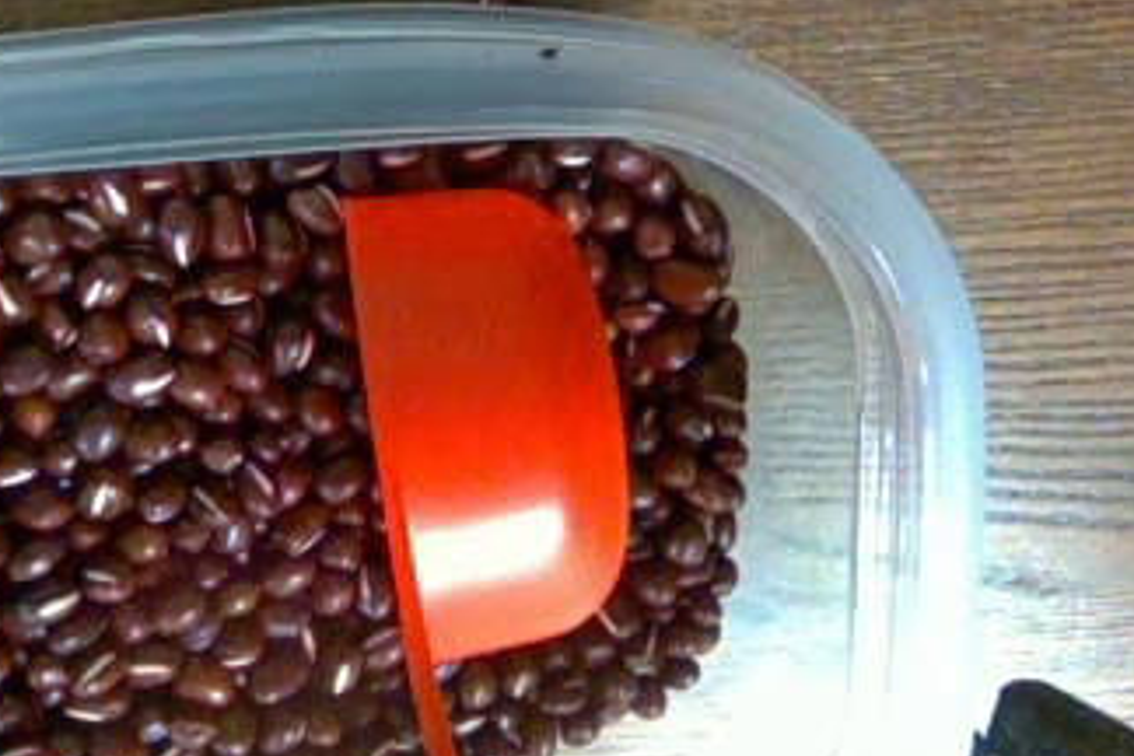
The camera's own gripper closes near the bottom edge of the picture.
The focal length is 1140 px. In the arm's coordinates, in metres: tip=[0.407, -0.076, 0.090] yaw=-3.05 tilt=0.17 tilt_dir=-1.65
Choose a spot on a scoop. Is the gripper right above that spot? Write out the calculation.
Scoop: at (488, 425)
Where the gripper would land: (433, 550)
Error right in the picture ≈ 0.006 m
Error up in the picture ≈ 0.013 m
Picture right, in the arm's axes = (cos(yaw), sin(yaw)) = (cos(-3.05), sin(-3.05)) = (-0.996, -0.091)
Picture up, in the arm's axes = (-sin(yaw), cos(yaw)) = (0.091, -0.996)
Move = error right * picture right + error up * picture up = 0.006 * (-0.996, -0.091) + 0.013 * (0.091, -0.996) = (-0.005, -0.013) m
Target = tip + move = (0.407, -0.076) + (-0.005, -0.013) = (0.402, -0.089) m
Length of the move = sqrt((-0.005)^2 + (-0.013)^2) = 0.014 m
Lined up (within 0.02 m)? 0.014 < 0.02, so yes
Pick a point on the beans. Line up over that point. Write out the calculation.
Beans: at (36, 491)
Where the gripper would land: (433, 550)
Error right in the picture ≈ -0.048 m
Error up in the picture ≈ 0.002 m
Picture right, in the arm's axes = (cos(yaw), sin(yaw)) = (cos(-3.05), sin(-3.05)) = (-0.996, -0.091)
Picture up, in the arm's axes = (-sin(yaw), cos(yaw)) = (0.091, -0.996)
Move = error right * picture right + error up * picture up = -0.048 * (-0.996, -0.091) + 0.002 * (0.091, -0.996) = (0.048, 0.002) m
Target = tip + move = (0.407, -0.076) + (0.048, 0.002) = (0.455, -0.074) m
Length of the move = sqrt(0.048^2 + 0.002^2) = 0.048 m
Already lined up (within 0.02 m)? 0.048 >= 0.02, so no
